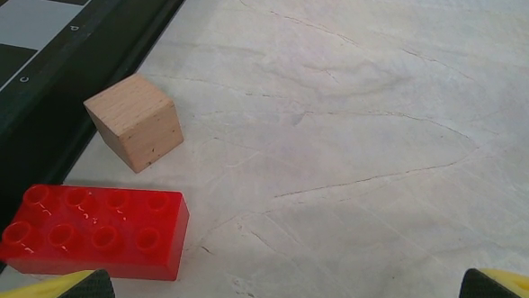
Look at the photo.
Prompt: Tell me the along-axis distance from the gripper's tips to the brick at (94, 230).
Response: 0.041 meters

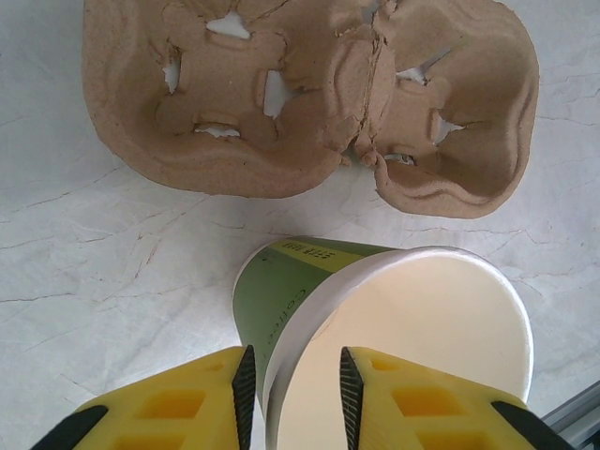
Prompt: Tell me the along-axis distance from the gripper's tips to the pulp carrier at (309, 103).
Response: 0.108 meters

